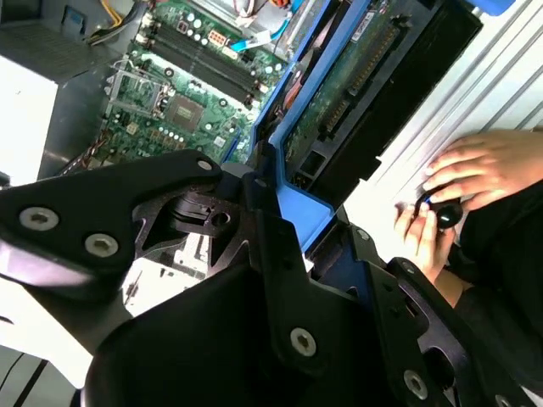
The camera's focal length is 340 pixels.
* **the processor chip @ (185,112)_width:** 4.0 centimeters.
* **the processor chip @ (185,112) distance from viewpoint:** 43.8 centimeters.
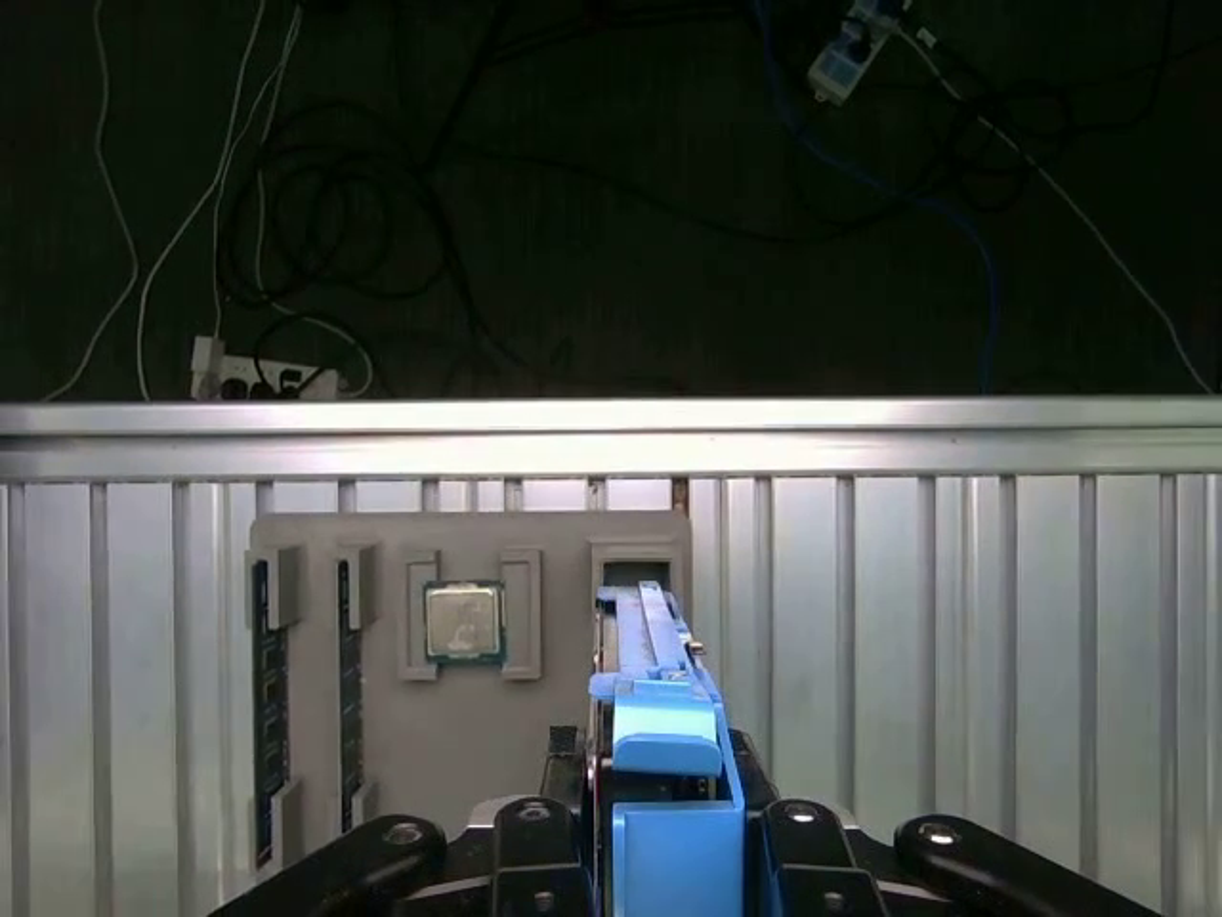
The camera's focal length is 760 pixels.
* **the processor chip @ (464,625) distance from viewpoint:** 34.1 centimeters.
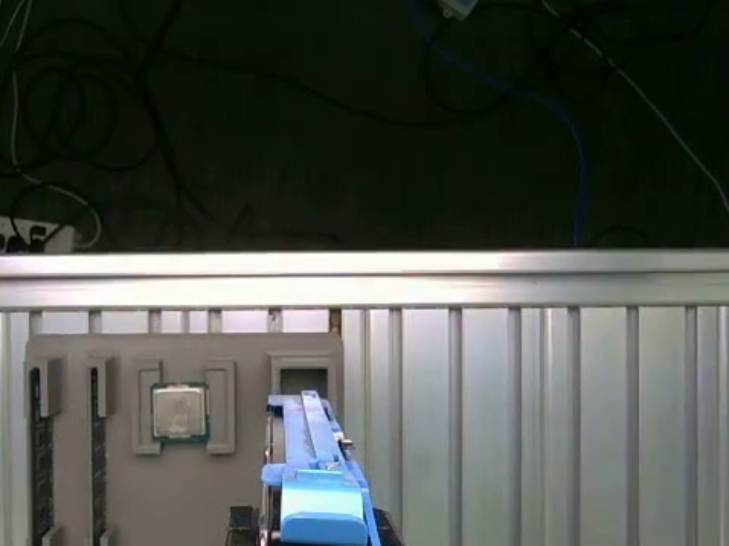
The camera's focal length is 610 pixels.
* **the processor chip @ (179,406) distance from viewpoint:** 37.9 centimeters.
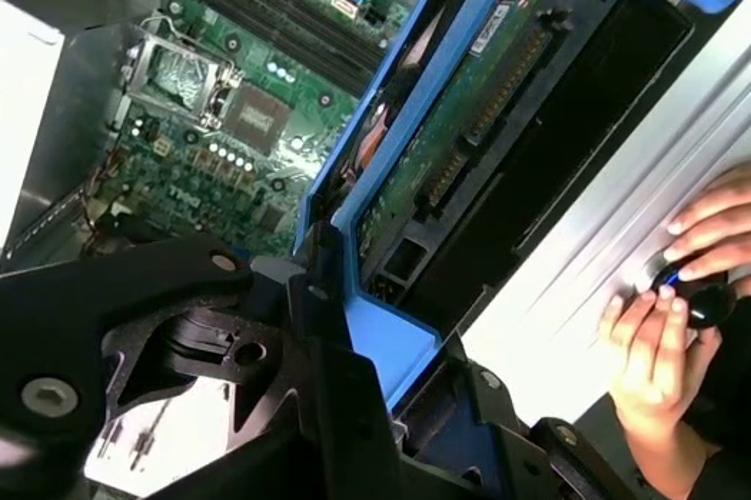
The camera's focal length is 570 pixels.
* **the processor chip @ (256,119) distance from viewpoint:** 42.0 centimeters.
